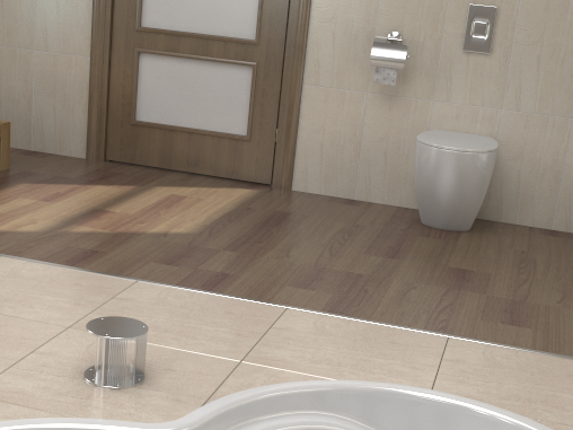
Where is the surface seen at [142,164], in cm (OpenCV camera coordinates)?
(-71, -25, 498)

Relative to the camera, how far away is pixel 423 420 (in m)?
2.50

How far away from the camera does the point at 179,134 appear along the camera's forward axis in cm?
490

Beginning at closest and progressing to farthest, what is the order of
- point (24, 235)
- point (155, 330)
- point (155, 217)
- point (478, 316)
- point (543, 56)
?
1. point (155, 330)
2. point (478, 316)
3. point (24, 235)
4. point (155, 217)
5. point (543, 56)

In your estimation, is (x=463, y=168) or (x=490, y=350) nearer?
(x=490, y=350)

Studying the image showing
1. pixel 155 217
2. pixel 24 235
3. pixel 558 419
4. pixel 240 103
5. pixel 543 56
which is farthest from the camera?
pixel 240 103

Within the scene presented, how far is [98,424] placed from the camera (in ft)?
6.99

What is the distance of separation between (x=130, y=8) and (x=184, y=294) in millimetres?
2152

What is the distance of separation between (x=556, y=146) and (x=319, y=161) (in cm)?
107

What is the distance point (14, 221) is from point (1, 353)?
131 centimetres

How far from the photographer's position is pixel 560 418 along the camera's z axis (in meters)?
2.47

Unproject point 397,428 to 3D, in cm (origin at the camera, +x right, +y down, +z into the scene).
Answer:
(28, 54, 251)

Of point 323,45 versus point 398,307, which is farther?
point 323,45

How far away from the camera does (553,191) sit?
4.49 meters

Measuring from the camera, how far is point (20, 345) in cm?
257

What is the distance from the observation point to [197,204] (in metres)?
4.31

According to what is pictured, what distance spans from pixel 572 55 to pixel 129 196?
1998 millimetres

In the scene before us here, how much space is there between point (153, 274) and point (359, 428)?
1.06 m

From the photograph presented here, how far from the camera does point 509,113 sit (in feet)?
14.7

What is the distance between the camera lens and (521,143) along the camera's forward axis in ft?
14.7

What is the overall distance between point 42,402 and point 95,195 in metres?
2.11

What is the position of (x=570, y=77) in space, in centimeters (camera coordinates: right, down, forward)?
(122, -59, 438)

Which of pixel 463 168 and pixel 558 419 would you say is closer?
pixel 558 419
